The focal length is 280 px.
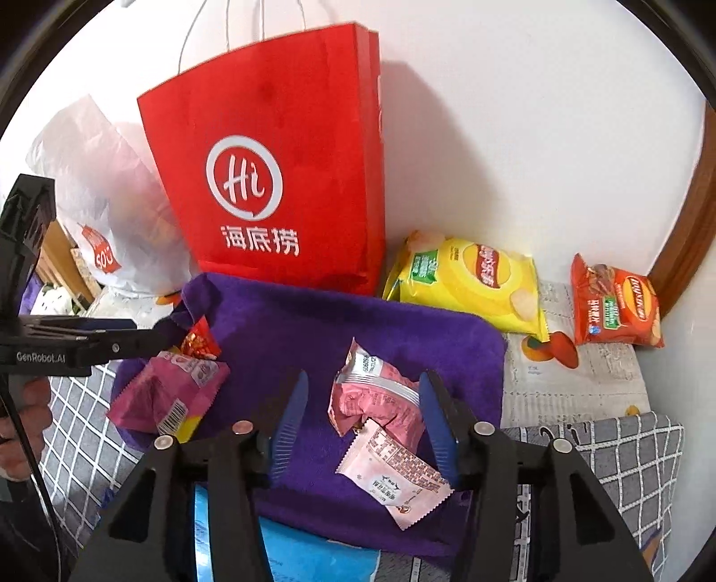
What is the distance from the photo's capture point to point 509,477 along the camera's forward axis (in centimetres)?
5.4

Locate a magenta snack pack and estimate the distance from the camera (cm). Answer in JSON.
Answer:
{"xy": [166, 395], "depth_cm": 16.5}

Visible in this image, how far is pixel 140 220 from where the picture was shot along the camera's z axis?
9.67 inches

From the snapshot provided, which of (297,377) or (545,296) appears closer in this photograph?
(297,377)

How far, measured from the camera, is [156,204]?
0.857ft

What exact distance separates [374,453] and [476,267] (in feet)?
0.704

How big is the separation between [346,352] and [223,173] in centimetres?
20.3

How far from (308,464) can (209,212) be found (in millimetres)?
252

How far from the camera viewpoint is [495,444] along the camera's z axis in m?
0.067

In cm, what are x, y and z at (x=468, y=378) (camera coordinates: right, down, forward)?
(8.9, 6.3, 21.6)

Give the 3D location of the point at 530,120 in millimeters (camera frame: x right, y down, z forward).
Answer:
(173, -191, 199)

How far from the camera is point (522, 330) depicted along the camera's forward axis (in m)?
0.255

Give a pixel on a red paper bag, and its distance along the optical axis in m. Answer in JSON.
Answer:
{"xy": [277, 156], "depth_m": 0.183}

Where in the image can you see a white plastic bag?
(104,189)

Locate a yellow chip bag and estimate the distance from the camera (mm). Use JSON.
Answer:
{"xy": [470, 282], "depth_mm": 271}

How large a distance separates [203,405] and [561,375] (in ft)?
1.143

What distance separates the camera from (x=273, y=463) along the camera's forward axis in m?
0.067

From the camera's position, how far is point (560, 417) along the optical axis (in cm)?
19.7

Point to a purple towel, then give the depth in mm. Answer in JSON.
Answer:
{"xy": [313, 322], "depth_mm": 284}

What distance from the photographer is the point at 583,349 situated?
25.4cm

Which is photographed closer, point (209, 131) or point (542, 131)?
point (209, 131)

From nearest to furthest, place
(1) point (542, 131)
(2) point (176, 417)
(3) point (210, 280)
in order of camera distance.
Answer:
(2) point (176, 417) → (1) point (542, 131) → (3) point (210, 280)

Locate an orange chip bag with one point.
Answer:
(615, 308)
